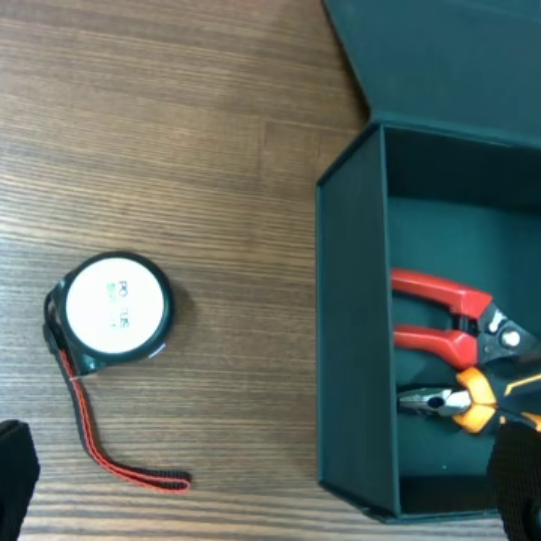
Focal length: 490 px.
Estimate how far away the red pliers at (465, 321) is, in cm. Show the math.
Physical size ≈ 4.9 cm
Edges: (450, 366), (476, 291)
Apparent size = √((476 − 450)² + (366 − 291)²) = 79 px
Distance = focal length × physical size / apparent size = 490 × 4.9 / 79 = 30.4 cm
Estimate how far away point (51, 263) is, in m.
0.26
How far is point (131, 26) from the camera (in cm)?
30.1
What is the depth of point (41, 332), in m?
0.25
